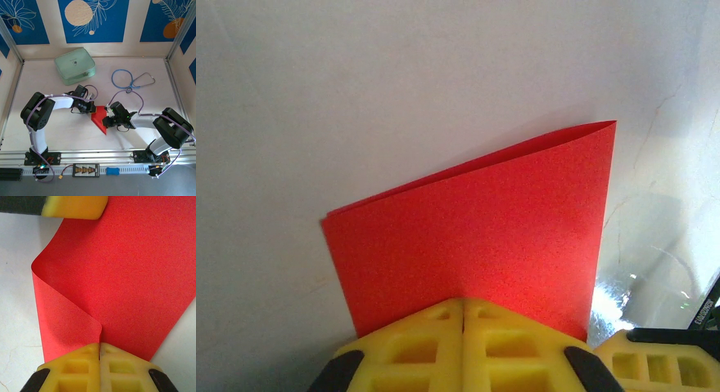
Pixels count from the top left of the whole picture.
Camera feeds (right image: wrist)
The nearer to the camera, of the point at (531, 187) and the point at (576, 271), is the point at (531, 187).
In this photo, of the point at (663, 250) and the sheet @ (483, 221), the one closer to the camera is the sheet @ (483, 221).
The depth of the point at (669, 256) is 22.8 centimeters.
